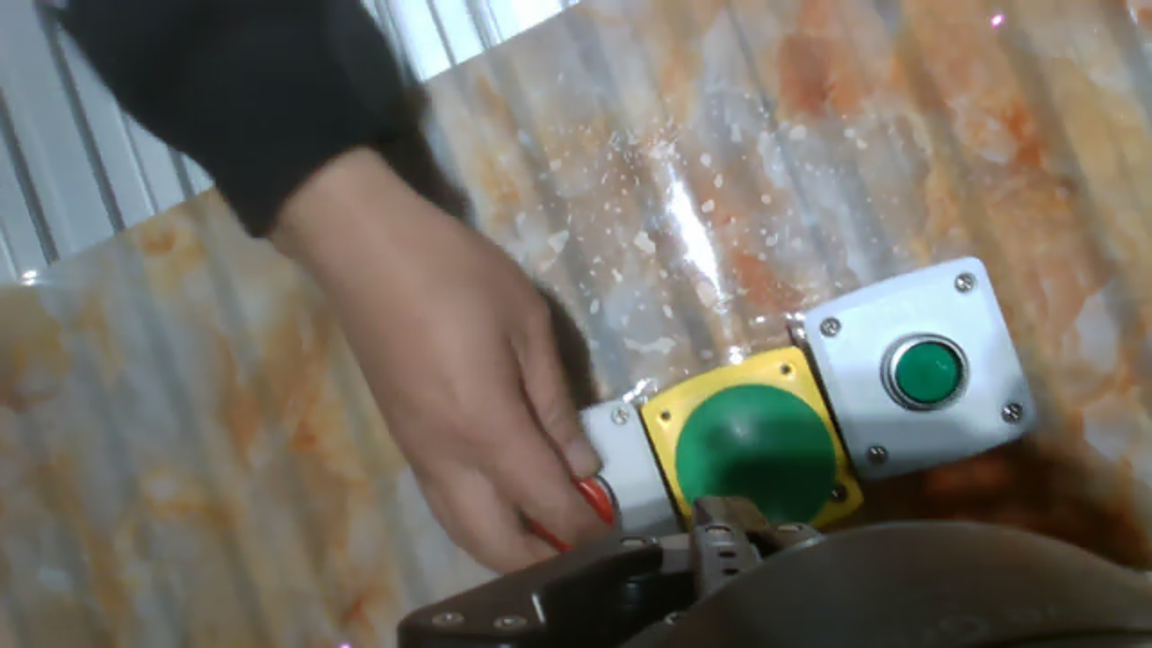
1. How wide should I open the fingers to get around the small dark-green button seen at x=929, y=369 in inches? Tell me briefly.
Close to 0.9 in.
